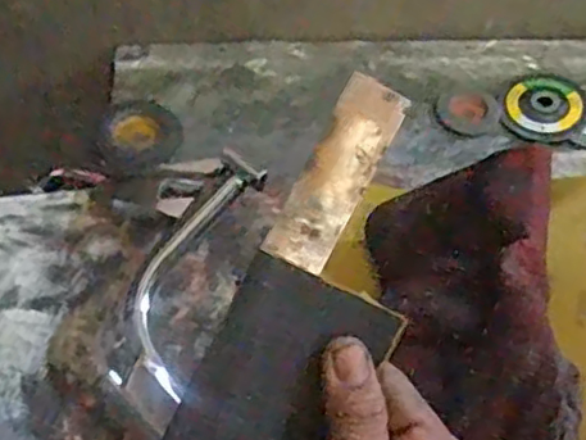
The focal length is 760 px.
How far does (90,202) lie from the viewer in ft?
2.21

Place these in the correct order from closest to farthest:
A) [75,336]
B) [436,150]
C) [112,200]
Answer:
[75,336], [112,200], [436,150]

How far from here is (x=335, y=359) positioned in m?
0.30

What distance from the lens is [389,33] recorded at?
0.80 metres

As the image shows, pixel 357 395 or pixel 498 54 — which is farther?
pixel 498 54

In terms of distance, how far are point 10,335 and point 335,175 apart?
1.337 feet

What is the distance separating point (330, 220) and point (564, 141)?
1.672 ft

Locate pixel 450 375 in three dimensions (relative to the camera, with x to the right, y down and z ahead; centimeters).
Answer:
(10.1, 9.9, 48.2)

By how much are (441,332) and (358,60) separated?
1.203 ft

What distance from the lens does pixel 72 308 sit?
2.029 ft

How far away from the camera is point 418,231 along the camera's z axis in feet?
1.89

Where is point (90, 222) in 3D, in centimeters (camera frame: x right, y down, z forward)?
(-17.6, 0.2, 66.1)

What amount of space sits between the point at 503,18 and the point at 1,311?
57.3 centimetres

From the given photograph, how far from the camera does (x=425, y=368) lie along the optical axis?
501mm

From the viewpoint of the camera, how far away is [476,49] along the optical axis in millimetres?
808

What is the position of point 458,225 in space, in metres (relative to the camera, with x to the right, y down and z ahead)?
(0.120, 0.004, 0.547)

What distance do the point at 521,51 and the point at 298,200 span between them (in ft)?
1.95

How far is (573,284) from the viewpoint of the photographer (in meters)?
0.52

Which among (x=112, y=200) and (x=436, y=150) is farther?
(x=436, y=150)

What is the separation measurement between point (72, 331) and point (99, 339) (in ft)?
0.08

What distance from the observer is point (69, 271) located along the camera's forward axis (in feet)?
2.10

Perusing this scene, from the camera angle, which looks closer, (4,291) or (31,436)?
(31,436)

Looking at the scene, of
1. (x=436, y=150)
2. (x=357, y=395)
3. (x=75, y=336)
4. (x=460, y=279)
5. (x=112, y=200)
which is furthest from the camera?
(x=436, y=150)
